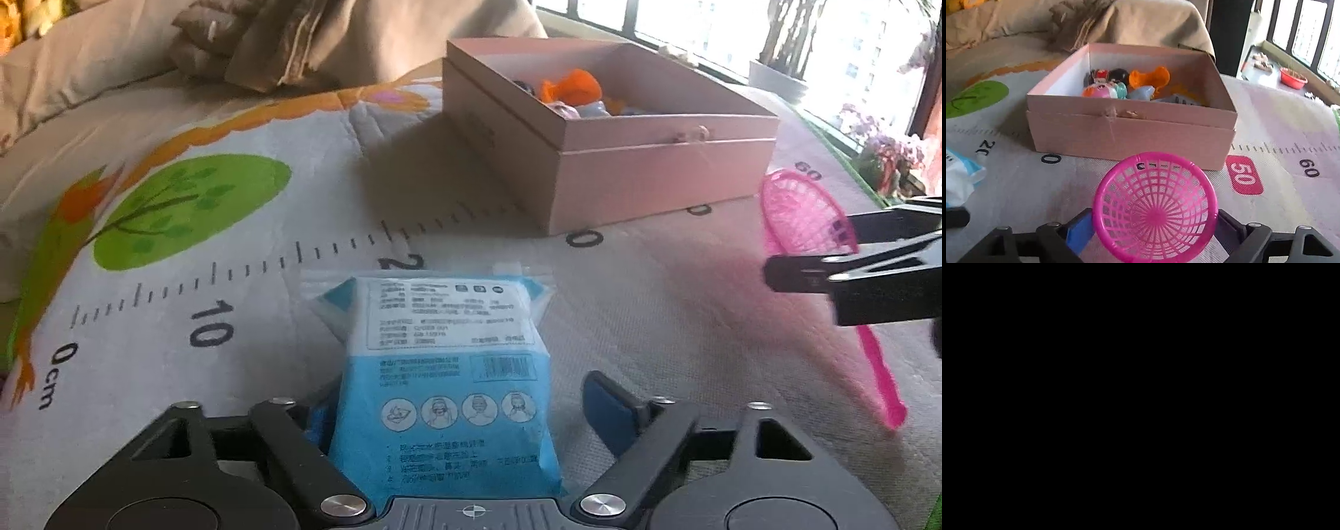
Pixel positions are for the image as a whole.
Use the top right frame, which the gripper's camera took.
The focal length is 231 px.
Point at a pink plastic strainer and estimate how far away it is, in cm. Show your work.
Location: (1155, 211)
Edge pixels: (1093, 228), (1215, 194)
Apparent span = √((1215 - 1093)² + (228 - 194)²) = 127 px
Actual span ≈ 7.0 cm
Distance from the camera = focal length × actual span / apparent span = 231 × 7.0 / 127 = 12.7 cm
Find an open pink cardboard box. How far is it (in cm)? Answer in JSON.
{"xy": [1119, 137], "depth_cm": 20.7}
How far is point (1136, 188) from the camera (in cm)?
13.2
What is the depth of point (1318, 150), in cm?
26.1
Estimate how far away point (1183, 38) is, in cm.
58.4
